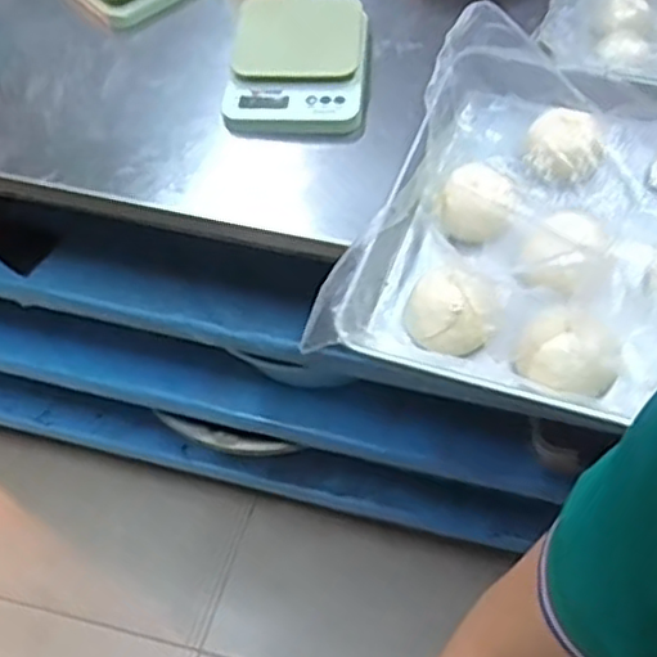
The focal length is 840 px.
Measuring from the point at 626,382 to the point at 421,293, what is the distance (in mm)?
186

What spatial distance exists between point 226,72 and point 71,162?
19.0 cm

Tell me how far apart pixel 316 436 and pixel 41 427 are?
22.92 inches

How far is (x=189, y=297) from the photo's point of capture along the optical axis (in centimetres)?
104.4

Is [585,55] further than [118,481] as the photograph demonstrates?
No

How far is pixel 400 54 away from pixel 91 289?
47.2cm

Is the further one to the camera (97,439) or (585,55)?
(97,439)

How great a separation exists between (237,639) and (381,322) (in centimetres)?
88.7

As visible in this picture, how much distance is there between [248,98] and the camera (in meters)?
0.897

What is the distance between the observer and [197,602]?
4.816 feet

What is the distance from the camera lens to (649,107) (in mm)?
796

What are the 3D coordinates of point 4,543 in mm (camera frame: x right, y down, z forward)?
(-571, 381, 1566)

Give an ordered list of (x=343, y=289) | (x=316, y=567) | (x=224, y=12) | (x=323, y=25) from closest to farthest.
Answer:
(x=343, y=289)
(x=323, y=25)
(x=224, y=12)
(x=316, y=567)

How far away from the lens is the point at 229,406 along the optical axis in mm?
1195

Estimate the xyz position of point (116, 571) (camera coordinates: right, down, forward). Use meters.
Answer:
(-0.366, 0.423, 1.517)

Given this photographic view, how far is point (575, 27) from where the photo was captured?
33.29 inches

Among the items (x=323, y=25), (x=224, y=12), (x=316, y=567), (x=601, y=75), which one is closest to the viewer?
(x=601, y=75)

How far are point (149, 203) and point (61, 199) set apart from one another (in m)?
0.099

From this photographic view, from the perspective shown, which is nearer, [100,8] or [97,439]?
[100,8]

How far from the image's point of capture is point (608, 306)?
66.8 cm

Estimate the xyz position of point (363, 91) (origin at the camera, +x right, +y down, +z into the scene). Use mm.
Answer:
(38, -255, 901)

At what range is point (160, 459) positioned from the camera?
4.820ft

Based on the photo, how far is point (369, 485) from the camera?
1.343 metres
